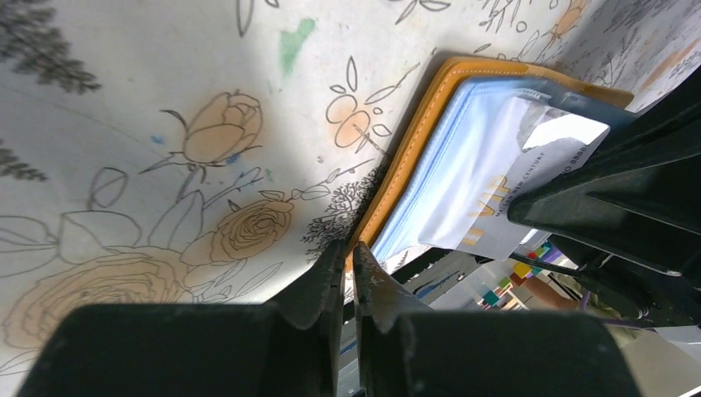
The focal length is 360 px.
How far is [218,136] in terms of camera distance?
0.253 feet

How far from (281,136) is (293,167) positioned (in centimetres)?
1.3

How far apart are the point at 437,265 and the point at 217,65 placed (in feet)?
0.846

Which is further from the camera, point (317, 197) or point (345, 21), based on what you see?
point (317, 197)

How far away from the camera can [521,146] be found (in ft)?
0.501

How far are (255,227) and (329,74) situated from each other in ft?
0.167

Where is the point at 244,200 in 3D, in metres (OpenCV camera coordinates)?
(-0.029, 0.000, 0.096)

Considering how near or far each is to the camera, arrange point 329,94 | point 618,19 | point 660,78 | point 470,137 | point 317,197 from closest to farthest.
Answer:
1. point 329,94
2. point 317,197
3. point 470,137
4. point 618,19
5. point 660,78

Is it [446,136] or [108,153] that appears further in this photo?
[446,136]

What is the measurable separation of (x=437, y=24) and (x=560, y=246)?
1.115 feet

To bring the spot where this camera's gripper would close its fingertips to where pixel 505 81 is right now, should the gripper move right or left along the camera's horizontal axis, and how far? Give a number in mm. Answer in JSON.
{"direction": "right", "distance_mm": 58}

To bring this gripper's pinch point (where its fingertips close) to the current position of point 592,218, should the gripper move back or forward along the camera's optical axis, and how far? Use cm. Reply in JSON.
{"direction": "forward", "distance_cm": 2.0}

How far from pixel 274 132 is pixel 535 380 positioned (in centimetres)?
7.3

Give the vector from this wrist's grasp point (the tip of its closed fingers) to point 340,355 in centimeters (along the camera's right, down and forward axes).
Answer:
(-0.7, 10.7, 14.3)

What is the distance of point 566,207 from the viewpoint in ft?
0.544

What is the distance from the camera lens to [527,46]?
13.2cm

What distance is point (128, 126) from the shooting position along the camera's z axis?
0.209 ft

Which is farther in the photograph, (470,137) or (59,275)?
(470,137)

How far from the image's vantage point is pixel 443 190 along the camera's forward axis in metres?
0.155

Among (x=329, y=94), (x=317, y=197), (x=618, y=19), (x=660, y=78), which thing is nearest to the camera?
(x=329, y=94)

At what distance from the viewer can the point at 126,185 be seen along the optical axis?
0.235 ft

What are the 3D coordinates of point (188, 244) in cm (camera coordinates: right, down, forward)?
(-4.4, 1.1, 9.5)

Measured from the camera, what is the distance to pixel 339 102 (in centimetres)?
9.2

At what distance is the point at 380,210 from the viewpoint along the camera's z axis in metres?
0.141

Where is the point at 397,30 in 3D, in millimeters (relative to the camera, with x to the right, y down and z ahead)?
(11, -42, 87)

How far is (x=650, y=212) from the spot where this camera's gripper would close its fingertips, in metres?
0.134

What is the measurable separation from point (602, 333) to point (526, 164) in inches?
5.59
